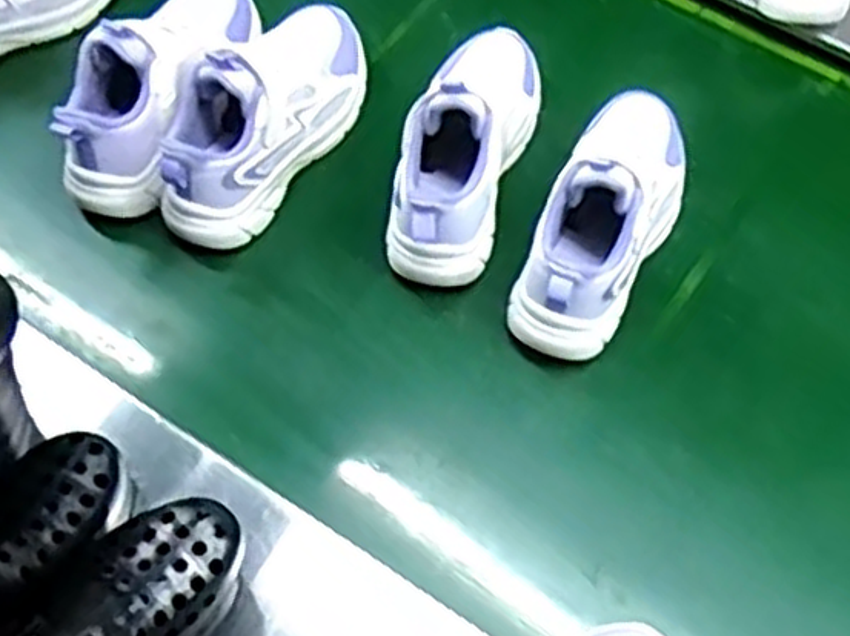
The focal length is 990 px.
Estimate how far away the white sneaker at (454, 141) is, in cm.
74.4
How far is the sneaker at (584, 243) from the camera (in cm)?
71.7
